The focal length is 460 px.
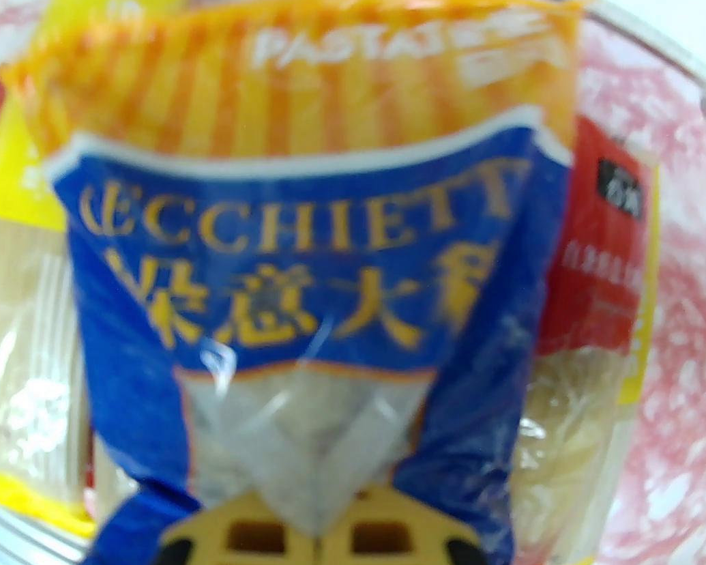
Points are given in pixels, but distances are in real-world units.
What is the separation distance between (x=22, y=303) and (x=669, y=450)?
0.403 metres

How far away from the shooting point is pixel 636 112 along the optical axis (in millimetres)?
252

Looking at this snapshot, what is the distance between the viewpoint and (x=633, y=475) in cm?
24.5

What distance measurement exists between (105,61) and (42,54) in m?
0.040

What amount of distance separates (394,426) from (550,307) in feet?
0.387

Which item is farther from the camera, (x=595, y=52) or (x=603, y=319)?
(x=595, y=52)

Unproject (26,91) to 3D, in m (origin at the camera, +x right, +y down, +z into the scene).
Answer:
(-0.149, -0.087, 0.152)

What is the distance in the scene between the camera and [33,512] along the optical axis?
16.8 cm

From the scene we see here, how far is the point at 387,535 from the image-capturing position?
0.072m

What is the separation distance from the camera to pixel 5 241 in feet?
0.514

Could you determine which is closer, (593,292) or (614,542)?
(593,292)

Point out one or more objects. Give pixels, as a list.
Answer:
- blue-and-orange bag (295, 246)

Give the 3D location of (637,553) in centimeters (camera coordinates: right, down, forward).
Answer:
(22.7, 21.2, 24.5)

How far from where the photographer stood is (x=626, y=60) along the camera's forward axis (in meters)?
0.254

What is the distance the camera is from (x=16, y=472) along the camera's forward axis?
0.520 feet

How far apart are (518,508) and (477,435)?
4.11 inches

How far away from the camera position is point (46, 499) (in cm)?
16.5

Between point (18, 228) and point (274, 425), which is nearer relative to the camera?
point (274, 425)
